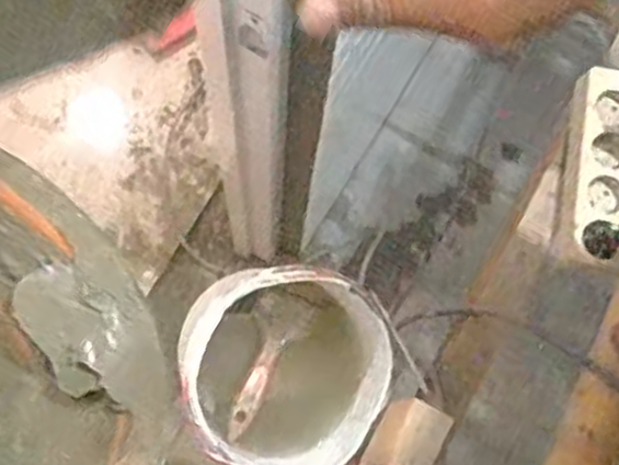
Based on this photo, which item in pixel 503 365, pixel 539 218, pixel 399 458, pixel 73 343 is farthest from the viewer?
pixel 539 218

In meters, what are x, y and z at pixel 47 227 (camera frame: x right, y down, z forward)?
(-0.122, -0.002, 0.376)

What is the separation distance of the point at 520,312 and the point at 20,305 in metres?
0.491

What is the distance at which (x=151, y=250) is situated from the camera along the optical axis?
62.48 inches

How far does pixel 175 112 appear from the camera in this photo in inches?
64.08

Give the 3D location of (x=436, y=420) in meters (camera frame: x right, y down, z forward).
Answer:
(0.097, 0.144, 0.633)

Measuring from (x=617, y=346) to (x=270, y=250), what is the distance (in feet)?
3.266

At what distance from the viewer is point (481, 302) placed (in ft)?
2.524

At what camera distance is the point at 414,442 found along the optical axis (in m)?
0.624

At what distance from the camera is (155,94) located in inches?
63.56

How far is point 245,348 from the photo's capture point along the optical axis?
0.822m

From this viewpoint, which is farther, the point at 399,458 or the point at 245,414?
the point at 245,414

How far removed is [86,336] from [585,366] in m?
0.446

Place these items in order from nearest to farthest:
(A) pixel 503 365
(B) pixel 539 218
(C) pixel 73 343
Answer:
(C) pixel 73 343, (A) pixel 503 365, (B) pixel 539 218

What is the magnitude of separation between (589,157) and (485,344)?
0.695 feet

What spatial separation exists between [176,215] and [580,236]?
0.988 metres

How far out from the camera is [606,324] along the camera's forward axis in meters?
0.674

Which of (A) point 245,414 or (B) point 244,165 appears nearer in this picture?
(A) point 245,414

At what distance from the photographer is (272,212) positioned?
1.579 m

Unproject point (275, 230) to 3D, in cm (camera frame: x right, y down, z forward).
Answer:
(-6.7, -0.4, 158.8)

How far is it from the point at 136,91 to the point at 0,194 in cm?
127.0

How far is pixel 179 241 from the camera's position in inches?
62.99
